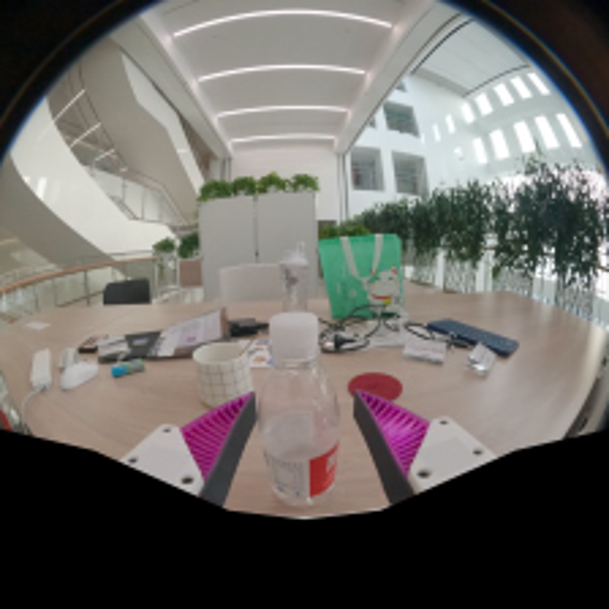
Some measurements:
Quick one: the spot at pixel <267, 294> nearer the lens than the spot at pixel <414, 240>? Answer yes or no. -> Yes.
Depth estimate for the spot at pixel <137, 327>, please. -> 0.68 m.
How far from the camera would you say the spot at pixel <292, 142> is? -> 6.30 m.
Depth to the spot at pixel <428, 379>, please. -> 0.36 m.
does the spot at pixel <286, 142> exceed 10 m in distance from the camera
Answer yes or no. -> No.
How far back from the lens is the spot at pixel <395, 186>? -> 5.65 m.
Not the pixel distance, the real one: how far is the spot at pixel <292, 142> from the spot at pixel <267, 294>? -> 7.20 m.
